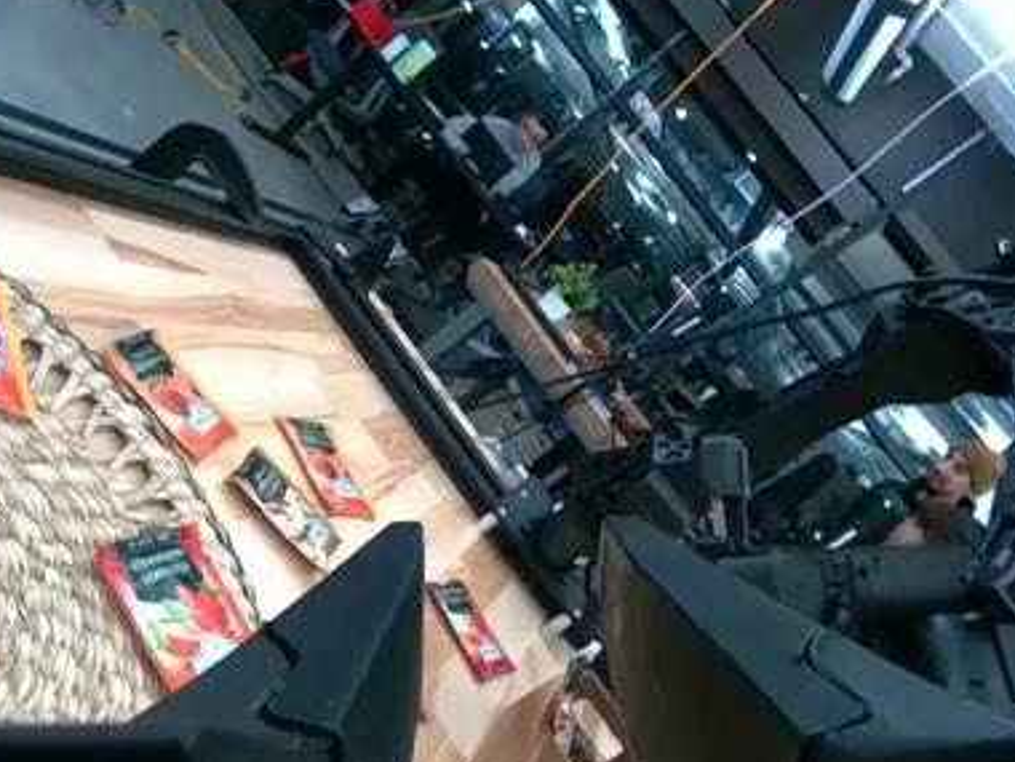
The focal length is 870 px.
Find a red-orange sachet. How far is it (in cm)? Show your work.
Position in the image: (308, 434)
Edges: (299, 417), (353, 516)
Span in pixels = √((353 - 299)² + (516 - 417)²) = 113 px
Actual span ≈ 7.8 cm
Depth = focal length × actual span / span in pixels = 870 × 7.8 / 113 = 60.1 cm
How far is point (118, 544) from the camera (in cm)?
33.3
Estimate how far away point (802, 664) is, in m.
0.068
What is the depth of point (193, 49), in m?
3.965
